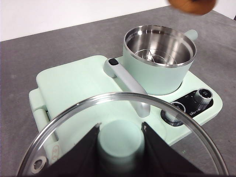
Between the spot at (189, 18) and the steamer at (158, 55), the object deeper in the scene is the spot at (189, 18).
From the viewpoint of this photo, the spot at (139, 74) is thirty-five centimetres away.
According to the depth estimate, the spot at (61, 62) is fifty-one centimetres from the camera.
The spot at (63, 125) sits twenty-seven centimetres from the camera.
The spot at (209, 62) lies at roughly fifty-six centimetres from the camera.
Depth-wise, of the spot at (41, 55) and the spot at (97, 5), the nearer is the spot at (41, 55).
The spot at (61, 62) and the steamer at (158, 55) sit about twenty-nine centimetres from each other.
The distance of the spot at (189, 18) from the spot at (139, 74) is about sixty centimetres.
